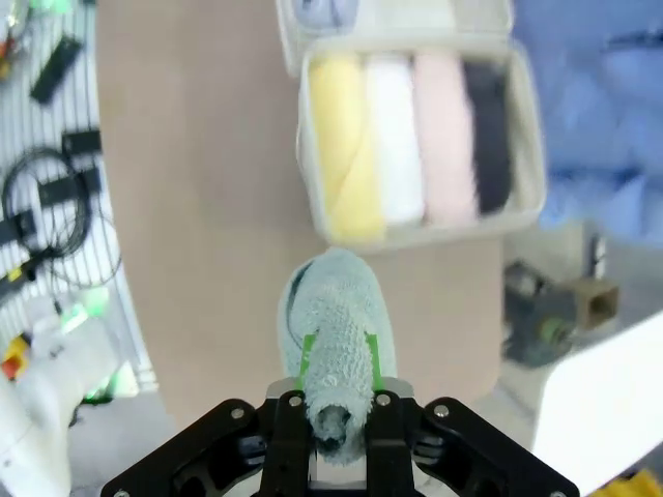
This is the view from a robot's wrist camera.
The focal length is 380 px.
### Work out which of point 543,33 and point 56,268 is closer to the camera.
Point 543,33

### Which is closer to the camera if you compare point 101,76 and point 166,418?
Point 101,76

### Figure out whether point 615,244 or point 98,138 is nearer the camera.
Point 98,138

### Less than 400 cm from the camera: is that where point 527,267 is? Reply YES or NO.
YES

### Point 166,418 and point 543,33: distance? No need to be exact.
191 cm

